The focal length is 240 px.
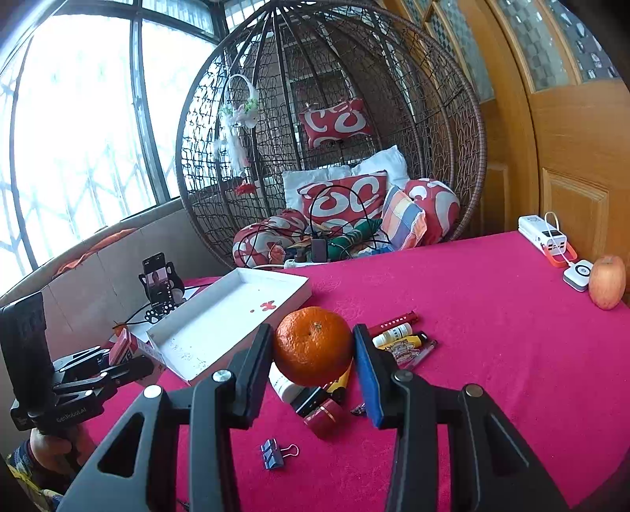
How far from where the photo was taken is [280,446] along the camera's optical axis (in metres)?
0.21

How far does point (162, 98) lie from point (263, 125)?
0.64 meters

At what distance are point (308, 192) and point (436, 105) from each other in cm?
63.1

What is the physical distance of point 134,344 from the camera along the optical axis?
15.7cm

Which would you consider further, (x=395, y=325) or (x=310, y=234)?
(x=310, y=234)

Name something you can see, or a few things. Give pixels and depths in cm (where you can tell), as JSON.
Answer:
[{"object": "blue binder clip", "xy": [275, 455], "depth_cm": 19.5}, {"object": "red cylinder", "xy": [325, 417], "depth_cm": 21.7}, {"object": "wicker egg chair", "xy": [478, 131], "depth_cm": 43.6}, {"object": "apple", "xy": [607, 282]}]

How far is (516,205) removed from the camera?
492mm

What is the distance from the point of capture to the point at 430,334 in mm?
305

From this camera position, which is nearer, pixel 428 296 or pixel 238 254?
pixel 428 296

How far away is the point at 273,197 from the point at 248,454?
40.19 inches

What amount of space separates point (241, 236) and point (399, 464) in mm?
760

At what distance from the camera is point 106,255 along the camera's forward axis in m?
0.53

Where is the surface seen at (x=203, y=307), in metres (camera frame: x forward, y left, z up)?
(0.552, 0.267, -0.100)

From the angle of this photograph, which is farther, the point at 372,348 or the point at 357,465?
the point at 357,465

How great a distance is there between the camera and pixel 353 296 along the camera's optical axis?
0.45 metres

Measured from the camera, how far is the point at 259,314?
0.48 m

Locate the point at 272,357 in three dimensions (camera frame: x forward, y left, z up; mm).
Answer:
(108, 19, -43)

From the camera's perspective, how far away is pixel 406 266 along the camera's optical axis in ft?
1.60
